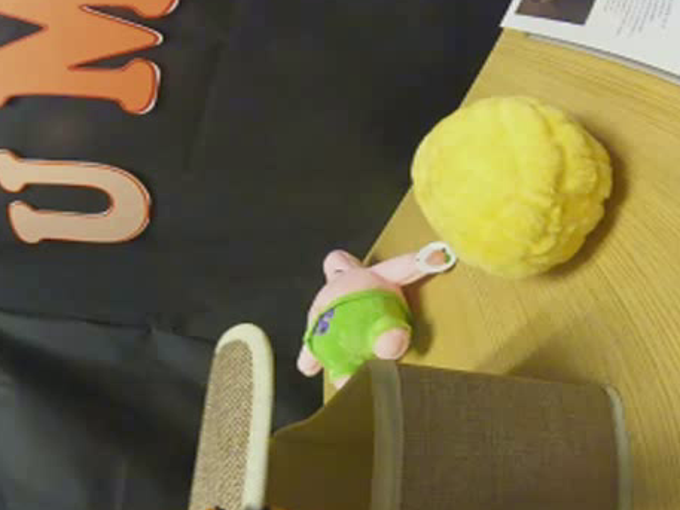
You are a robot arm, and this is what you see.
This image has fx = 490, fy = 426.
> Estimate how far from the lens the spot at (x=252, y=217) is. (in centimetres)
84.4 centimetres
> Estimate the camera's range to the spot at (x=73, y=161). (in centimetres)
71.5 centimetres
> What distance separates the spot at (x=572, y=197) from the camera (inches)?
11.3 inches
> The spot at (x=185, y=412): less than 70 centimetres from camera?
no
